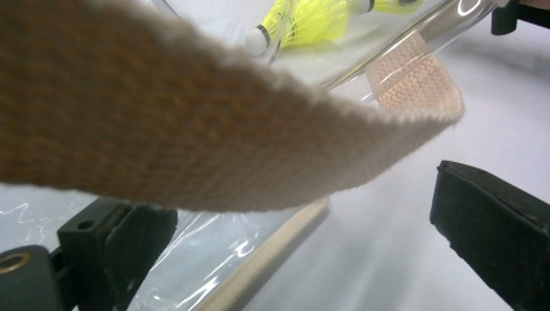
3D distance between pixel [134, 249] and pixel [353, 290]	112 mm
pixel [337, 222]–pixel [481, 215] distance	98 mm
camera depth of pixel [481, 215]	74 mm
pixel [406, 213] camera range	177 mm
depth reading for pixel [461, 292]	147 mm
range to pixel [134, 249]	72 mm
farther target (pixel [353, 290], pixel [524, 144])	pixel [524, 144]
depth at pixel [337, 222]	167 mm
